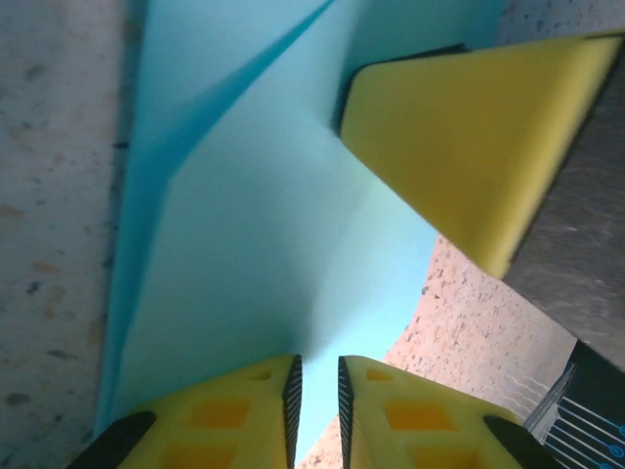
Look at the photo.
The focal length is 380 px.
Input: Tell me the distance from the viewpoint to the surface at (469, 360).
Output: 19.6 centimetres, roughly.
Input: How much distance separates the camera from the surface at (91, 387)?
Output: Somewhere near 6.0 centimetres.
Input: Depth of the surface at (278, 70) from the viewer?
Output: It's roughly 6.4 centimetres from the lens.
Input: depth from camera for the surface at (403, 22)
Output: About 8.0 centimetres.
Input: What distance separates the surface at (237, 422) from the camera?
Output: The depth is 6.4 centimetres.
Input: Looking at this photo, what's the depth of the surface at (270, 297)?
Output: Its depth is about 8.1 centimetres.
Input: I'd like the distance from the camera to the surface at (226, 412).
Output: Roughly 6.7 centimetres.
